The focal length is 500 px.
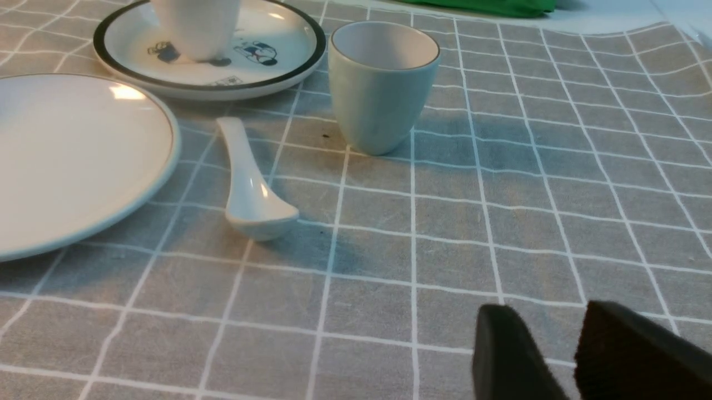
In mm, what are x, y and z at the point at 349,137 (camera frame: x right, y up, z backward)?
(-12, 52, -367)

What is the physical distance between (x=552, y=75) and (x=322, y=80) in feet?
0.75

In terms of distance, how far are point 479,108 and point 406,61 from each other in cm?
10.6

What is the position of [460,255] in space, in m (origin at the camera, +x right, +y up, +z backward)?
(0.057, -0.028, -0.307)

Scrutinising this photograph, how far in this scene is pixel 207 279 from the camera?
0.896 ft

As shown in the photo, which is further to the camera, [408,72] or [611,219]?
[611,219]

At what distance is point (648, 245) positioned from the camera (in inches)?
13.04

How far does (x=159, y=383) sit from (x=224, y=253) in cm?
8.1

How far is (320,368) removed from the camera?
24.2cm

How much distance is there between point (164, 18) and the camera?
0.40 metres

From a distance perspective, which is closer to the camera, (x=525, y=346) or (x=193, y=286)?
(x=525, y=346)

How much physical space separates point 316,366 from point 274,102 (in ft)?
0.78

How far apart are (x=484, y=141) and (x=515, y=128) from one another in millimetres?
38

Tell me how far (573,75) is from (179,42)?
36.7 cm

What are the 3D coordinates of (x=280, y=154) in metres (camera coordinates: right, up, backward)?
(-0.061, 0.039, -0.359)

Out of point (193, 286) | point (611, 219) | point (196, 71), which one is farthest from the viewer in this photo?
point (196, 71)

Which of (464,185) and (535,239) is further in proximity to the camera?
(464,185)

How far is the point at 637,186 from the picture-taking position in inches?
14.87

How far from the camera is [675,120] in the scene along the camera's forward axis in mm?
458

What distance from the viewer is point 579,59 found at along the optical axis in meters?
0.53

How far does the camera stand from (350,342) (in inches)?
10.00

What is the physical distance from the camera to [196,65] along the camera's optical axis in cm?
42.7

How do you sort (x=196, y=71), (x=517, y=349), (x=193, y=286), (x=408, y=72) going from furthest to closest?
(x=196, y=71) > (x=408, y=72) > (x=193, y=286) > (x=517, y=349)
